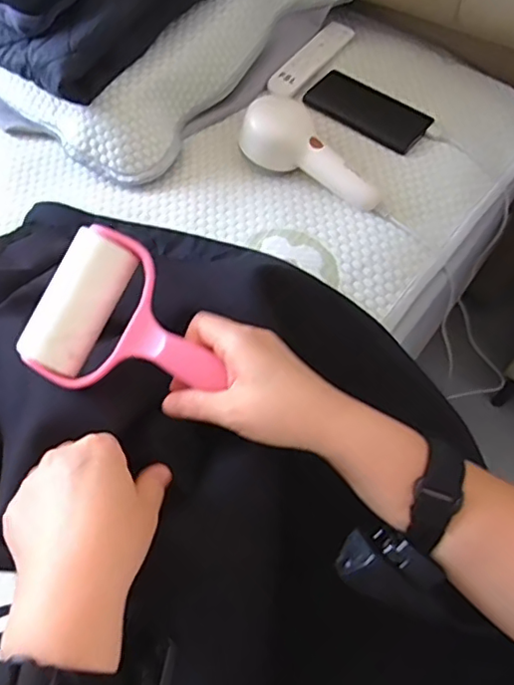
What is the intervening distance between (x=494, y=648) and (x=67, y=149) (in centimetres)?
61.1

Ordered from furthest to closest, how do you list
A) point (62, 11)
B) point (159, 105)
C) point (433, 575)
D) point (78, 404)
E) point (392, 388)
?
point (159, 105) > point (62, 11) > point (392, 388) > point (78, 404) > point (433, 575)

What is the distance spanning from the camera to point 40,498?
316 millimetres

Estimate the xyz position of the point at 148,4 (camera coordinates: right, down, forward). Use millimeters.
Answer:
(-118, -365, 621)

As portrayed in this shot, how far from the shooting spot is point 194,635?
37.9 cm

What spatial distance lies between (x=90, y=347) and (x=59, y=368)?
0.086ft

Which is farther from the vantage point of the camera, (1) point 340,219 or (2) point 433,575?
(1) point 340,219

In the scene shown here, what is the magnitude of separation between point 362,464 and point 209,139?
476 mm

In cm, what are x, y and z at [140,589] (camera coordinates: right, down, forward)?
(-7.7, 16.4, 37.8)

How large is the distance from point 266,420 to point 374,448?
2.68 inches

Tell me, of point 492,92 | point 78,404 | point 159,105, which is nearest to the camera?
point 78,404

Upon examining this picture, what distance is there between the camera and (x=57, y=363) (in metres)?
0.401

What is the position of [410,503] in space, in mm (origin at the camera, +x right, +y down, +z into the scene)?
(93, 98, 365)

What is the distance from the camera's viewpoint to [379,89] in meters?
0.734

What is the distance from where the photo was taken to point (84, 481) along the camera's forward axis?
310mm

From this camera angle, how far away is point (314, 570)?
41.5 centimetres

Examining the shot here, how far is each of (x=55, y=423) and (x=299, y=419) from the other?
0.570ft

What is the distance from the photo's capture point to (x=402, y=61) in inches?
30.13

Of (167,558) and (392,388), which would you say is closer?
(167,558)

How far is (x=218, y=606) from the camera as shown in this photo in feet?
1.283

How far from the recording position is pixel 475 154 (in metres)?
0.697

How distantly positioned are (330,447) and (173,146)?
0.438 meters

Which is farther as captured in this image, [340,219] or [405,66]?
[405,66]
